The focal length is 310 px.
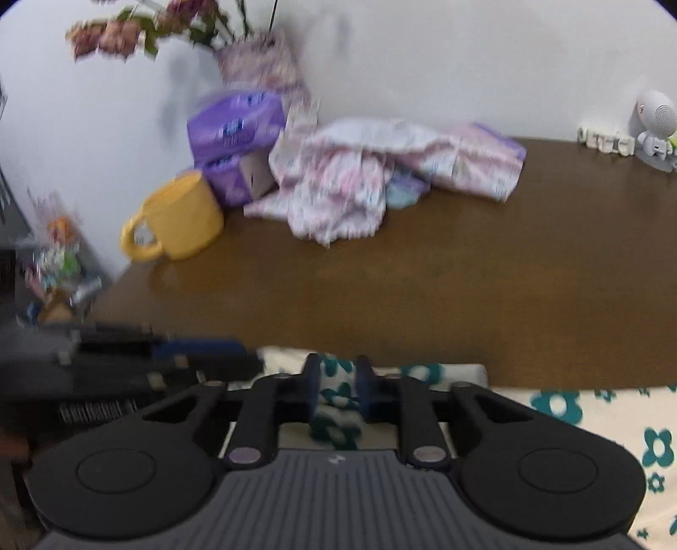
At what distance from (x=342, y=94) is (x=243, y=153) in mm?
242

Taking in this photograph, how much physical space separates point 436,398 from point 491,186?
0.279 meters

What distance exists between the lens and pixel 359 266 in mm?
268

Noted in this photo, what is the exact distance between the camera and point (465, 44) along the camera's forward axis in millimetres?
361

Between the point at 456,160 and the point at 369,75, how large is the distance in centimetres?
29.3

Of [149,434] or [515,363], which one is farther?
[515,363]

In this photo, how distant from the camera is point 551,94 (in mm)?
359

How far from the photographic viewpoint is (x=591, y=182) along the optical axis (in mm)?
288

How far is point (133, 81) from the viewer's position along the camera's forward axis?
56.1cm

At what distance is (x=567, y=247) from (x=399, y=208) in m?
0.175

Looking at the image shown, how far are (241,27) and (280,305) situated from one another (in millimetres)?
438

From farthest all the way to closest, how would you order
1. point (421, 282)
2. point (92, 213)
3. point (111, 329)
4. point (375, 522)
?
point (92, 213)
point (421, 282)
point (111, 329)
point (375, 522)

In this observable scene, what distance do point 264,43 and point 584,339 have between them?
530mm

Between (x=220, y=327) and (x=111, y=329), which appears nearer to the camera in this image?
(x=111, y=329)

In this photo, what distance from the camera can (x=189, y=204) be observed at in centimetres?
34.0

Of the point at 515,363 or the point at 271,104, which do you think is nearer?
the point at 515,363

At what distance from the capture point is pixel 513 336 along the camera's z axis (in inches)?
7.10

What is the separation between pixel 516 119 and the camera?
0.418 m

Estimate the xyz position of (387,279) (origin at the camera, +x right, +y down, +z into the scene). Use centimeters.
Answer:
(3.9, -0.6, 24.9)

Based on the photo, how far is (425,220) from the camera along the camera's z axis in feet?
0.971

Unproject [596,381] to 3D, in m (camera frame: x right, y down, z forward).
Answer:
(0.156, 0.058, 0.137)

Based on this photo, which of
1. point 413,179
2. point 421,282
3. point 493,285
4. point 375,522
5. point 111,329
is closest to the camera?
point 375,522

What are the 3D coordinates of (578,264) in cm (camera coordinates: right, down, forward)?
(19.8, -1.8, 20.6)
